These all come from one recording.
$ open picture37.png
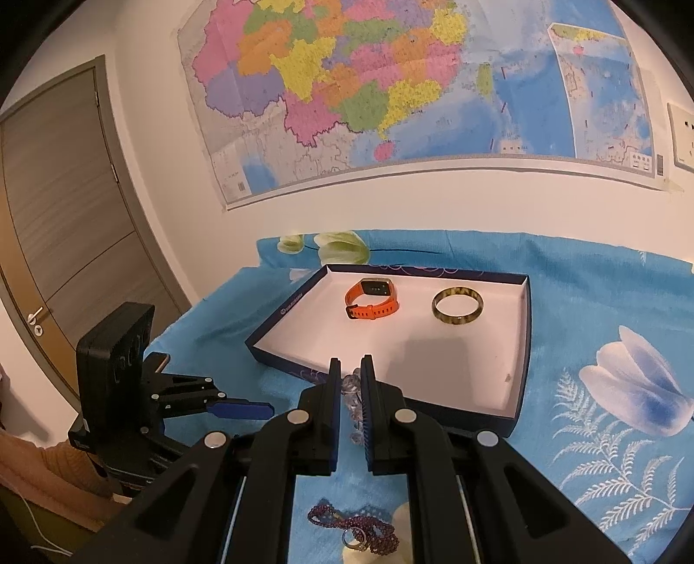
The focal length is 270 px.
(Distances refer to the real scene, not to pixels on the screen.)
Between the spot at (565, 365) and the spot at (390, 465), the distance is 9in.
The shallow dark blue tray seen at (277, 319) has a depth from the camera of 14in.
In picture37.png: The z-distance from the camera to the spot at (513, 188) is 11in.
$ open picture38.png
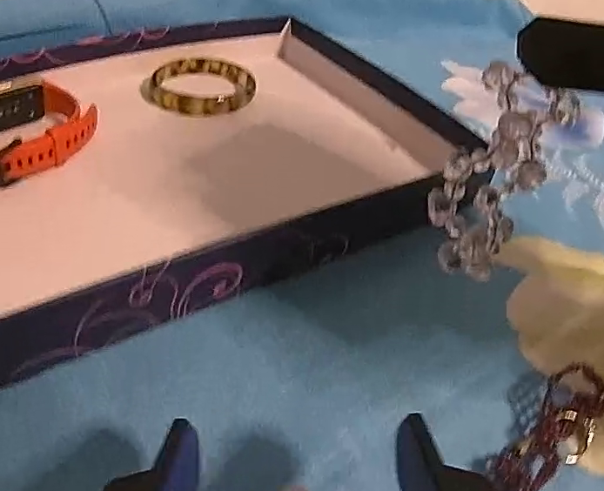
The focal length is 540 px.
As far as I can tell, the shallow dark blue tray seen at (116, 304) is 6in from the camera.
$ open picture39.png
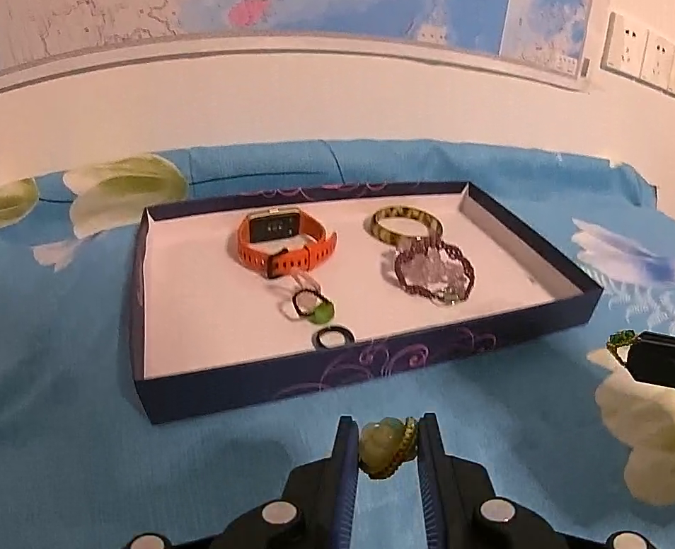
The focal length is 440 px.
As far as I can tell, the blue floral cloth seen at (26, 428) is 7in from the camera.
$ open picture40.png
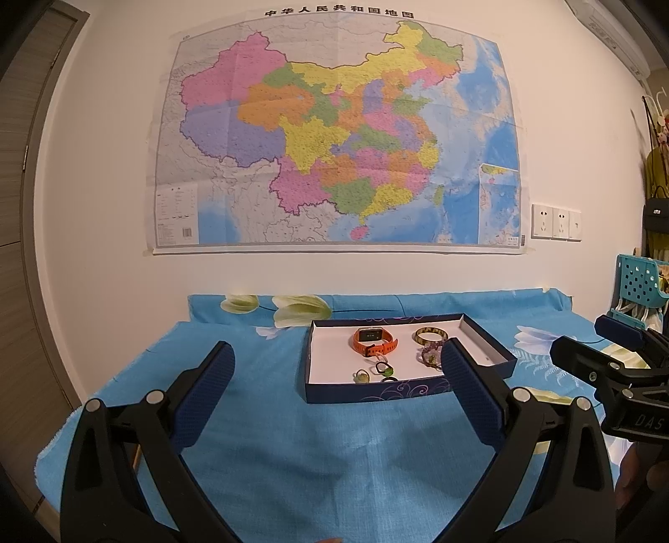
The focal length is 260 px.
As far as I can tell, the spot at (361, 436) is 9in from the camera.
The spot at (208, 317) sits 21in from the camera.
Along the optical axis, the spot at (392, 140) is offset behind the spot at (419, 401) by 8in.
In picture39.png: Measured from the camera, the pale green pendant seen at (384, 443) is 4in away.
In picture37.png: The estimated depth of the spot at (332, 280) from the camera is 17in.
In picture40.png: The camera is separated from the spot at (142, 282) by 21in.
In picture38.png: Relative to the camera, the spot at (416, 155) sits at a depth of 11in.
